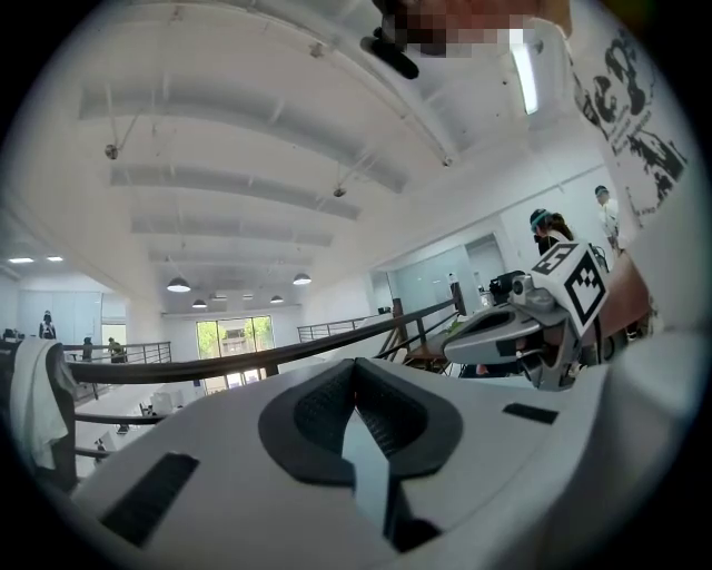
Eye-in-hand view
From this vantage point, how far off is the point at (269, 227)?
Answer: 4.14 metres
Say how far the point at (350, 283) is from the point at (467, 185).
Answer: 3.90 metres
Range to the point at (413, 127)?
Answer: 1.87 metres
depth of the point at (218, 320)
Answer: 4.80 metres
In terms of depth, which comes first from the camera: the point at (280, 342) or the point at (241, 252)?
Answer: the point at (241, 252)
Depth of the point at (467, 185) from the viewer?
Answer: 2.56 metres
